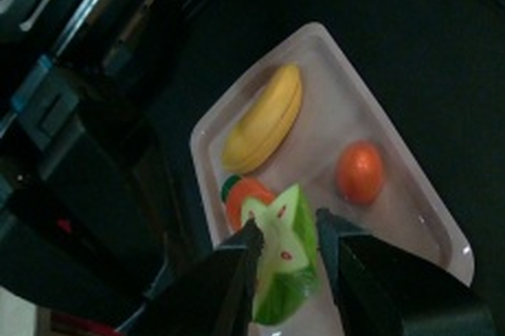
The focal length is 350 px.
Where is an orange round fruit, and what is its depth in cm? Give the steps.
Pixel: (363, 172)
Opposite edges: (334, 173), (383, 173)
Size in pixels = 383 - 334 = 49 px
True size ~ 3.1 cm
Distance = focal length * true size / size in pixels = 350 * 3.1 / 49 = 22.1 cm
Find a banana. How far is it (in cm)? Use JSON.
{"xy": [268, 113], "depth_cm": 26.9}
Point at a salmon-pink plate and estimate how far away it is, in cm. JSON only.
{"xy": [411, 227], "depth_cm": 22.0}
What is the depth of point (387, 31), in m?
0.282
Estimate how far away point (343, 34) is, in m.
0.301
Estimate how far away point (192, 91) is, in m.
0.360
